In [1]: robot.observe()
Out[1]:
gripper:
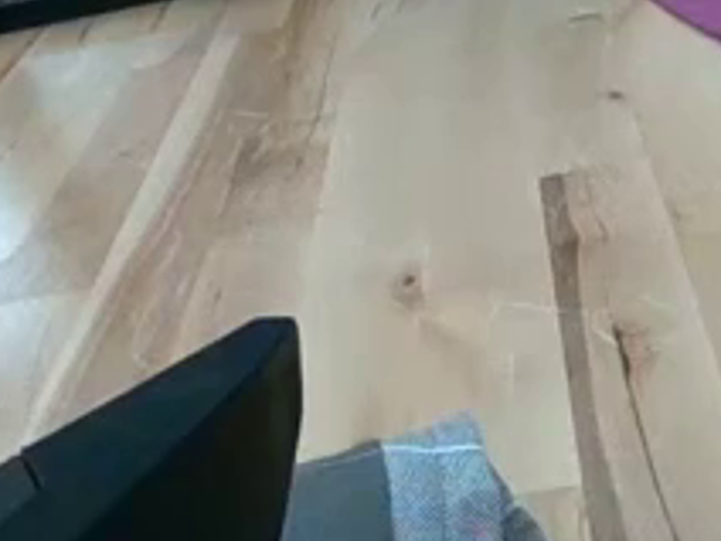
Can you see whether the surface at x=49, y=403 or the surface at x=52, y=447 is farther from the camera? the surface at x=49, y=403
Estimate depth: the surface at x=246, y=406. about 3.6 inches
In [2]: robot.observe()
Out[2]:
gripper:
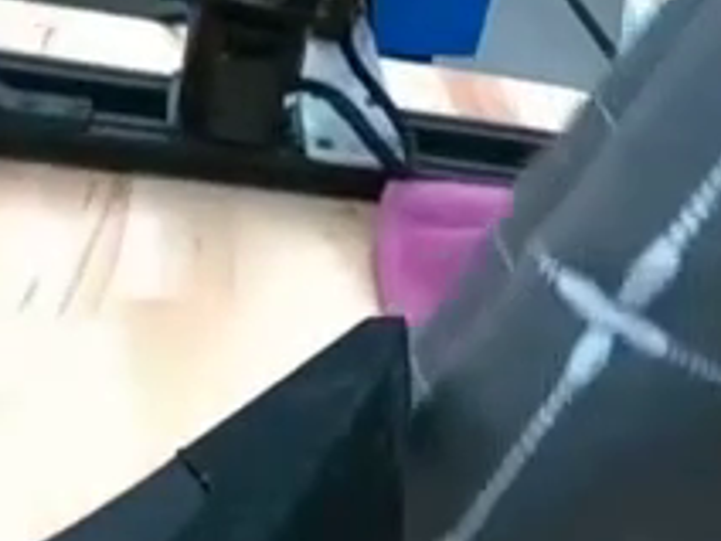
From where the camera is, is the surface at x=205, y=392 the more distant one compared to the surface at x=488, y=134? no
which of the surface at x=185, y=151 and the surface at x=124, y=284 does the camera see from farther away the surface at x=185, y=151
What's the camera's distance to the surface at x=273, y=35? about 20.2 inches
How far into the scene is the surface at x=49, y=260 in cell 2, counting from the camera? about 17.9 inches
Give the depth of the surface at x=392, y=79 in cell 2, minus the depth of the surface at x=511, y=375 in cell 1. 14.1 inches
